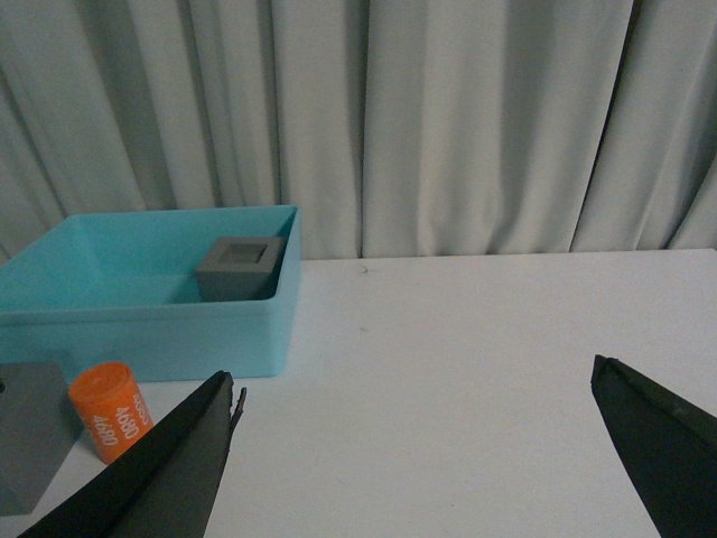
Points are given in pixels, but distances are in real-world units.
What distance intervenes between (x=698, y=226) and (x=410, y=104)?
48.5 centimetres

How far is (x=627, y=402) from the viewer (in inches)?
3.49

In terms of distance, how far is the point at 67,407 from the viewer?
0.40 metres

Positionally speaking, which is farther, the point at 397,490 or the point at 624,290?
the point at 624,290

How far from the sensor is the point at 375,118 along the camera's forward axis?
1.855 ft

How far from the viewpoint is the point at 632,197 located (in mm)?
630

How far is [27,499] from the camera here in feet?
1.15

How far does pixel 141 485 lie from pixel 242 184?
0.59 metres

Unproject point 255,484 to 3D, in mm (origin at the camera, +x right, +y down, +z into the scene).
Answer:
(-86, 176, 371)

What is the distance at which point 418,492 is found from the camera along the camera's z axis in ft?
1.19

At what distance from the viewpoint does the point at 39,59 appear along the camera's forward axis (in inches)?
20.54

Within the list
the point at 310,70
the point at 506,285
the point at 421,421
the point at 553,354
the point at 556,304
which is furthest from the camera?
the point at 506,285

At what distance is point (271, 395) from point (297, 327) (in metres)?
0.11

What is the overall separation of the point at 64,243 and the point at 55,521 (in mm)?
639

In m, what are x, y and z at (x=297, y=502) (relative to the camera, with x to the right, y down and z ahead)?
(-0.050, 0.183, 0.357)

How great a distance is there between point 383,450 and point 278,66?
44.3 cm

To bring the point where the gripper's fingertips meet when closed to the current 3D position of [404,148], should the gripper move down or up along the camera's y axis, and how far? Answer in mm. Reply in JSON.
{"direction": "up", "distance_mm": 189}

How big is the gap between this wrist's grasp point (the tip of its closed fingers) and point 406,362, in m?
0.40

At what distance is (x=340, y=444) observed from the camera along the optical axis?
0.40 metres

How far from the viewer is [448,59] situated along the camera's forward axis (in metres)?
0.53

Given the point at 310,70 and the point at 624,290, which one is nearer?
the point at 310,70

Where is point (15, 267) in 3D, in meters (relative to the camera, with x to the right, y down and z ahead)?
(-0.393, -0.008, 0.504)

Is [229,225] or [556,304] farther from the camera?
[229,225]

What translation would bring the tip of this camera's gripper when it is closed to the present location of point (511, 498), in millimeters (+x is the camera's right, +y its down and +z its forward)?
(114, 157, 255)

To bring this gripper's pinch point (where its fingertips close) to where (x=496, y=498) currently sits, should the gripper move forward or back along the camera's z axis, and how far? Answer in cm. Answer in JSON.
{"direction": "forward", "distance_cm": 25.5}

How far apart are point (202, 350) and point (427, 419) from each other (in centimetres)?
23.1

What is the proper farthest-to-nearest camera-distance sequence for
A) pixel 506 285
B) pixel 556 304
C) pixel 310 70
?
pixel 506 285 > pixel 556 304 > pixel 310 70
